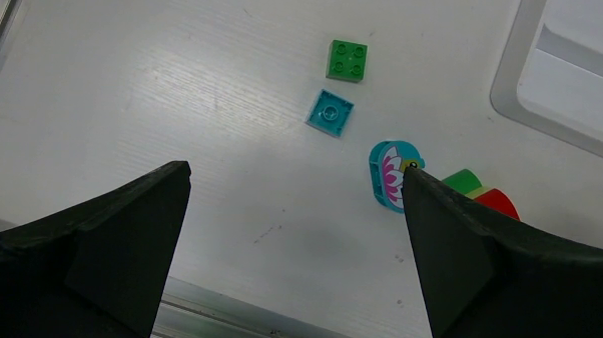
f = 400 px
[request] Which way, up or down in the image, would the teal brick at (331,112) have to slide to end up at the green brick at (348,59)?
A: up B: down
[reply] A
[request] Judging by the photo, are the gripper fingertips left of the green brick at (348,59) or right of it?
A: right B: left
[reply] B
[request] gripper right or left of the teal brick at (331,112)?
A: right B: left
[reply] B
